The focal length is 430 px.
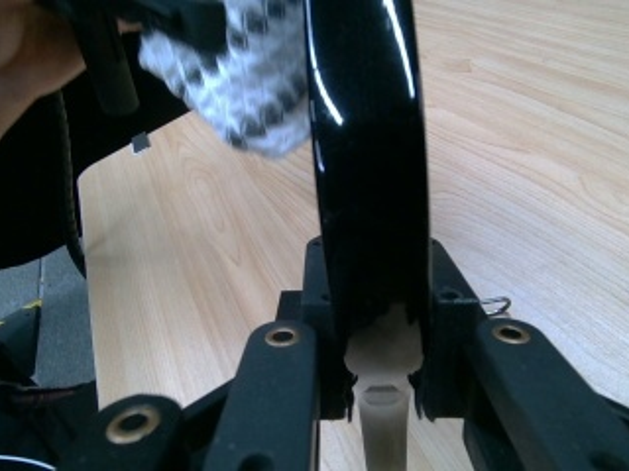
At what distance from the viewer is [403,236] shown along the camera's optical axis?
6.1 cm

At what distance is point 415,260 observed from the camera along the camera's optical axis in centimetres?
6.2

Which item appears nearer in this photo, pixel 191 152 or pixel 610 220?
pixel 610 220

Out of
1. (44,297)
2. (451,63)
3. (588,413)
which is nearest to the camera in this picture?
(588,413)

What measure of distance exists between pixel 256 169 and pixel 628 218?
305 millimetres

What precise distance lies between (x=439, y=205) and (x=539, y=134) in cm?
10.4

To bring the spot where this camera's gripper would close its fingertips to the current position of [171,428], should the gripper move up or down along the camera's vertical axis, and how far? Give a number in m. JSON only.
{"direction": "down", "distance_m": 0.019}

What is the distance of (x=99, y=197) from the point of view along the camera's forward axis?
0.485 meters

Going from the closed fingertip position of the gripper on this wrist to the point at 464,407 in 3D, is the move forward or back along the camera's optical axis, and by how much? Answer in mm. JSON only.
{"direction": "back", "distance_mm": 35}

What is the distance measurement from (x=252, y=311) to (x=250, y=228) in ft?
0.283

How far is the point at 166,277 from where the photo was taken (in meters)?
0.353

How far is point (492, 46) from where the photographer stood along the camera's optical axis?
1.452ft

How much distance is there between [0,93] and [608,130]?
0.410 meters

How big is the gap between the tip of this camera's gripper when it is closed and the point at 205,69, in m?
0.128

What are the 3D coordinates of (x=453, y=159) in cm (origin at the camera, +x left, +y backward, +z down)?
(-11.2, -33.9, -6.1)

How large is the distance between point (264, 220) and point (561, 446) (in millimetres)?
325

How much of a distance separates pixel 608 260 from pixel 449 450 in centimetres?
14.3

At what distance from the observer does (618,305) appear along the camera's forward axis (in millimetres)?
218

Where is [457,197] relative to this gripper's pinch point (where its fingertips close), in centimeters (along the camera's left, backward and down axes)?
(-9.1, -19.8, -3.5)

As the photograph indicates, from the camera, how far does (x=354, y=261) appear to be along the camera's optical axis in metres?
0.063

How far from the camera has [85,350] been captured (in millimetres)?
1275

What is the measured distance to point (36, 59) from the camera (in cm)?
25.7

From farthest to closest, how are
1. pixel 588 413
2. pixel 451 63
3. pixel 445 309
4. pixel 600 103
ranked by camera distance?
pixel 451 63
pixel 600 103
pixel 445 309
pixel 588 413

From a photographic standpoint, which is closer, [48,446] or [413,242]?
[413,242]

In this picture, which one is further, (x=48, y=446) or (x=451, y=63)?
(x=451, y=63)

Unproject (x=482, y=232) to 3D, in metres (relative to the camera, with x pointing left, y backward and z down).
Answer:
(-0.112, -0.280, -0.002)

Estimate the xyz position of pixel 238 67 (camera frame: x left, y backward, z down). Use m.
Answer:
(0.032, -0.181, -0.071)
